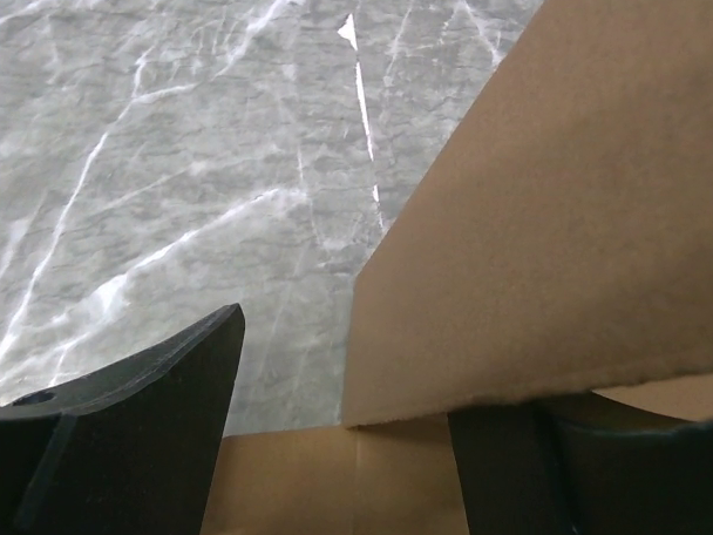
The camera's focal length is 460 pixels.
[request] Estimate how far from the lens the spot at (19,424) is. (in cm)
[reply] roughly 5.4 cm
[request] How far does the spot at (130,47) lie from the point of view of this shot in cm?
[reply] roughly 21.8 cm
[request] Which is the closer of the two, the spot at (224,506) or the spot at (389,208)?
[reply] the spot at (224,506)
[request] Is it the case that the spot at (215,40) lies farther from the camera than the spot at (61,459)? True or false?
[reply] true
